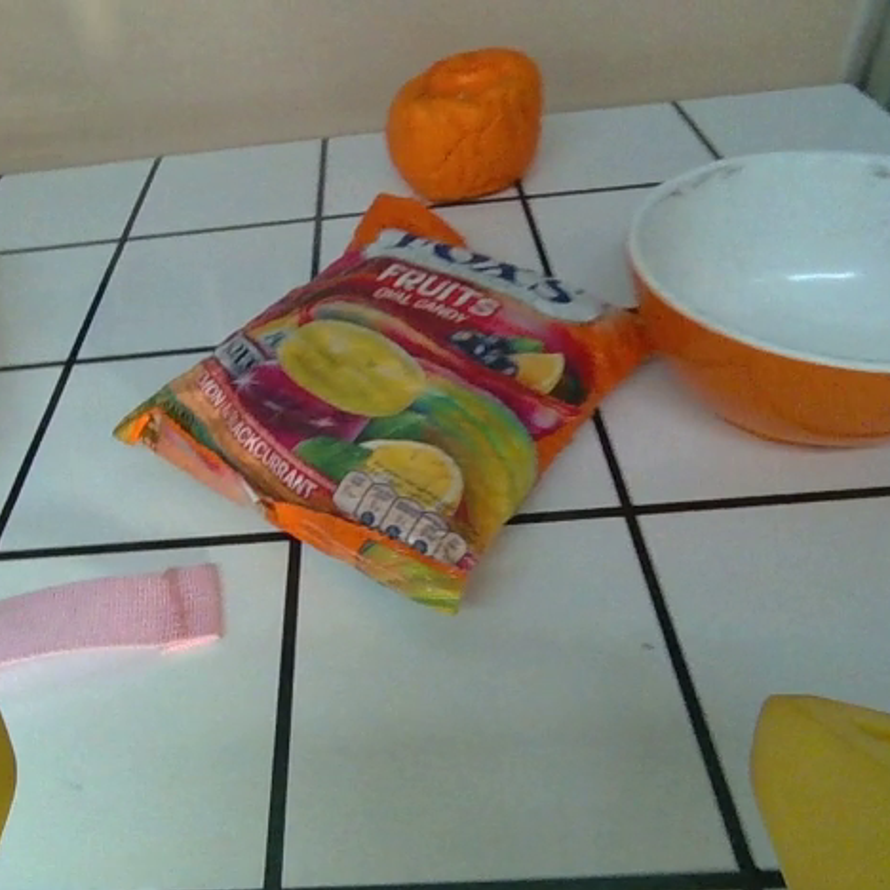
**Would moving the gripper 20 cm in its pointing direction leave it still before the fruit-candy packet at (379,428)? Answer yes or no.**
No.

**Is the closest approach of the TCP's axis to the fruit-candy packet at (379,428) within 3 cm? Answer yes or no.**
Yes.

